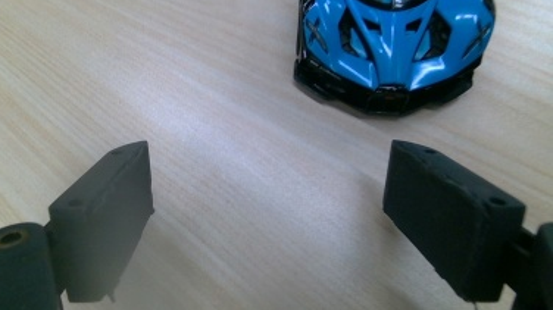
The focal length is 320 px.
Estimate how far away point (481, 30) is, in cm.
11.0
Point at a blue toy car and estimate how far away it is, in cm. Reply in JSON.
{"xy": [396, 22], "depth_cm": 11.5}
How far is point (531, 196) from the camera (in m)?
0.106
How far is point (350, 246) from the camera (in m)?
0.104
